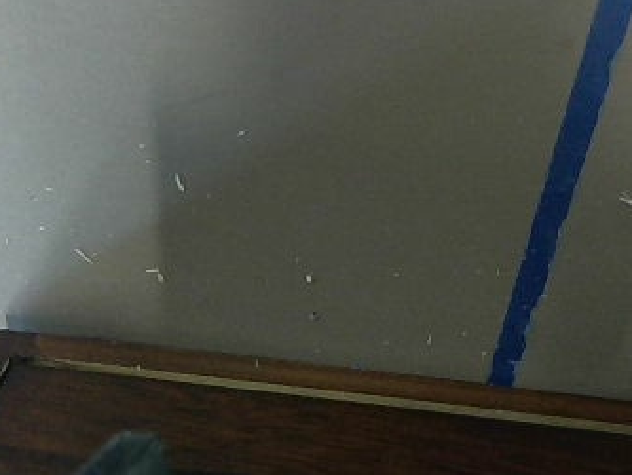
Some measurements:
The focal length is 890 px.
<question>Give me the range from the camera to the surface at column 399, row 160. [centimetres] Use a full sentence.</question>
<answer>Relative to the camera, the surface at column 399, row 160 sits at a depth of 26.6 centimetres.</answer>
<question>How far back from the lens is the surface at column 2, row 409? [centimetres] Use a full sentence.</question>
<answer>From where the picture was taken, the surface at column 2, row 409 is about 29.4 centimetres away.</answer>
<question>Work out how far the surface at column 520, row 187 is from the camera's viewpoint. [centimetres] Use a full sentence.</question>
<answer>From where the picture was taken, the surface at column 520, row 187 is about 26.6 centimetres away.</answer>
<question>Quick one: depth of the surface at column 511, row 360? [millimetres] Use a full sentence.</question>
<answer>The surface at column 511, row 360 lies at roughly 309 millimetres from the camera.</answer>
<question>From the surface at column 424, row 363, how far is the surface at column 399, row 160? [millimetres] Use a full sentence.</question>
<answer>The distance separating the surface at column 424, row 363 and the surface at column 399, row 160 is roughly 85 millimetres.</answer>
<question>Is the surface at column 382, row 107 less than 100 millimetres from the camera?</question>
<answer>No.</answer>
